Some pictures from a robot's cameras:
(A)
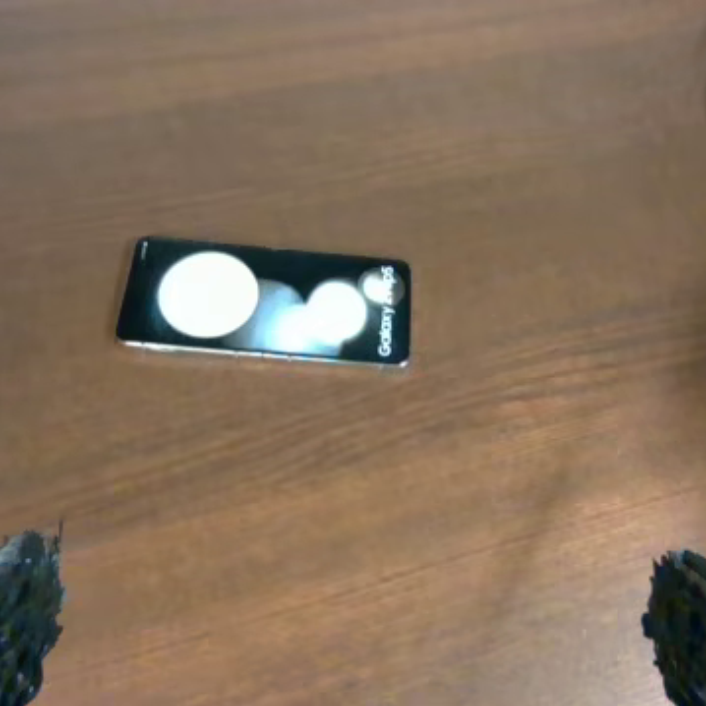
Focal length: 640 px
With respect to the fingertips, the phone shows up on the left side of the frame.
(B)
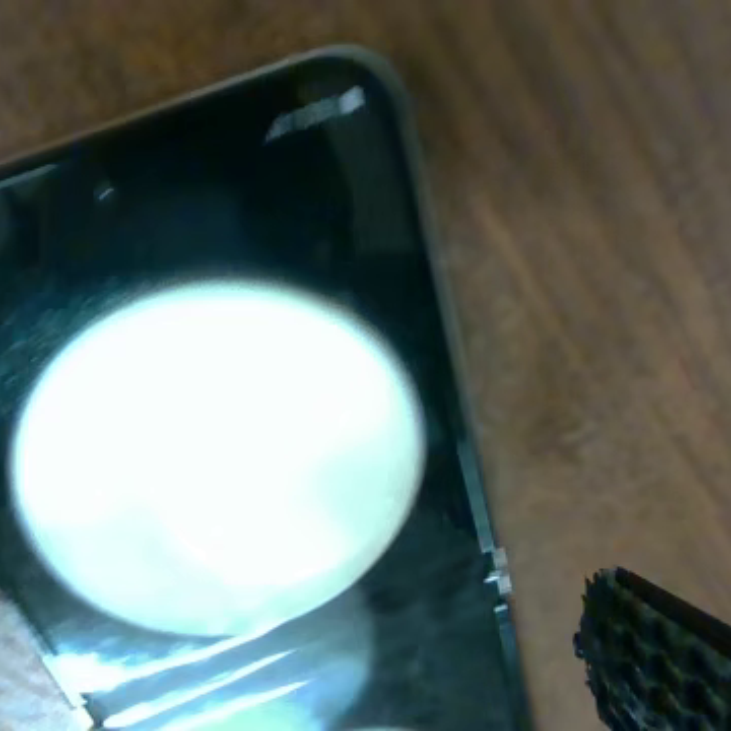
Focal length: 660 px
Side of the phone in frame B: left.
